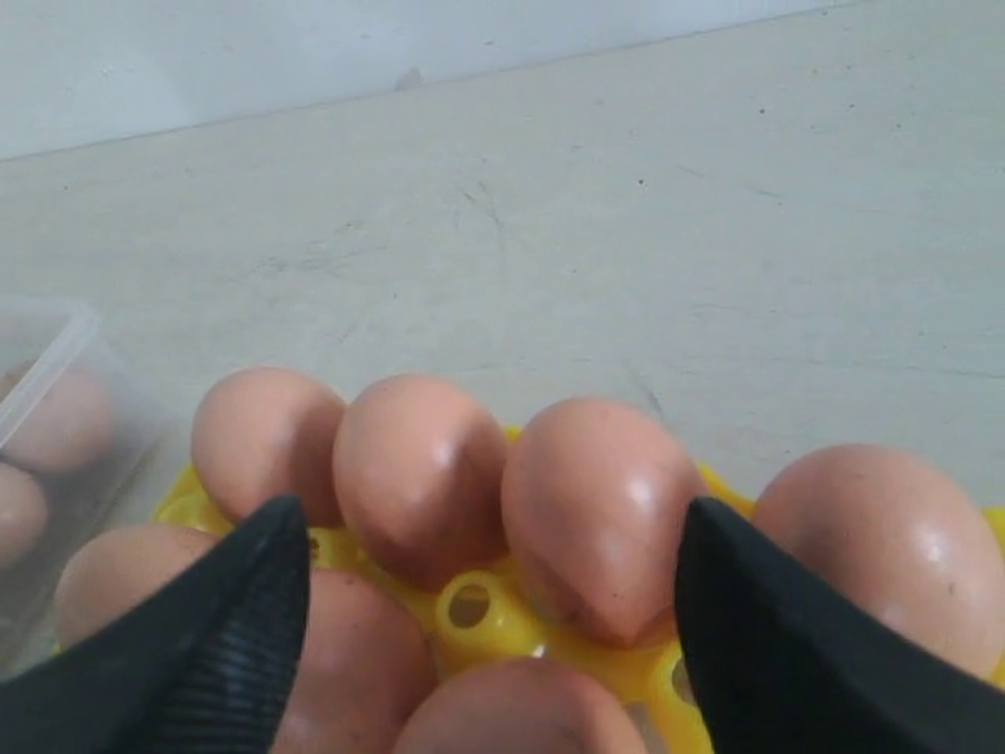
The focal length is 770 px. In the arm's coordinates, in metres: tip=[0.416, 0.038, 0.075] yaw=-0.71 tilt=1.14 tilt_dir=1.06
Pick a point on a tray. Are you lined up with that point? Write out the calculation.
Tray: at (471, 603)
Where the gripper would land if it went straight down: (579, 652)
Error right in the image: about -0.022 m
Error up in the image: about 0.012 m
Image right, in the arm's axes = (cos(yaw), sin(yaw)) = (cos(-0.71), sin(-0.71)) = (0.758, -0.652)
Image up, in the arm's axes = (-sin(yaw), cos(yaw)) = (0.652, 0.758)
Move = error right * image right + error up * image up = -0.022 * (0.758, -0.652) + 0.012 * (0.652, 0.758) = (-0.009, 0.023) m
Target = tip + move = (0.416, 0.038) + (-0.009, 0.023) = (0.407, 0.061) m
Distance to move = sqrt((-0.009)^2 + 0.023^2) = 0.025 m
Lined up (within 0.02 m)? 0.025 >= 0.02, so no
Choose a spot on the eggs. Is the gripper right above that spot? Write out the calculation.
Eggs: at (597, 519)
Where the gripper would land if it went straight down: (579, 652)
Error right in the image: about 0.011 m
Error up in the image: about 0.015 m
Image right, in the arm's axes = (cos(yaw), sin(yaw)) = (cos(-0.71), sin(-0.71)) = (0.758, -0.652)
Image up, in the arm's axes = (-sin(yaw), cos(yaw)) = (0.652, 0.758)
Move = error right * image right + error up * image up = 0.011 * (0.758, -0.652) + 0.015 * (0.652, 0.758) = (0.018, 0.004) m
Target = tip + move = (0.416, 0.038) + (0.018, 0.004) = (0.434, 0.042) m
Distance to move = sqrt(0.018^2 + 0.004^2) = 0.018 m
Lined up (within 0.02 m)? 0.018 < 0.02, so yes
